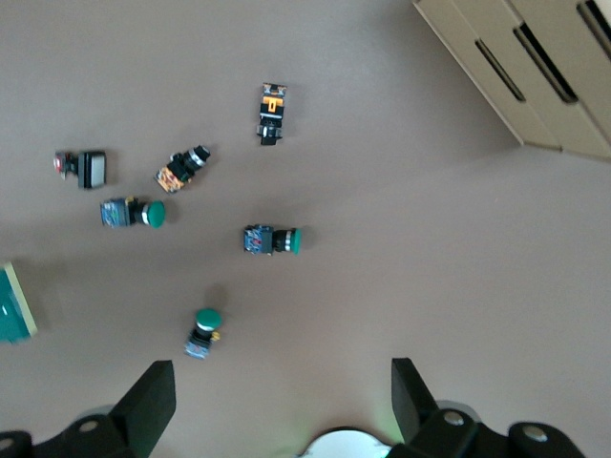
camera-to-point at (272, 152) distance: 50.9 cm
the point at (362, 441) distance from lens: 65.6 cm
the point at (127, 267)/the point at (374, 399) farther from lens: the point at (374, 399)
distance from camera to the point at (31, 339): 60.7 cm
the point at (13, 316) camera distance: 55.6 cm
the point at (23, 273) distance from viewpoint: 56.7 cm
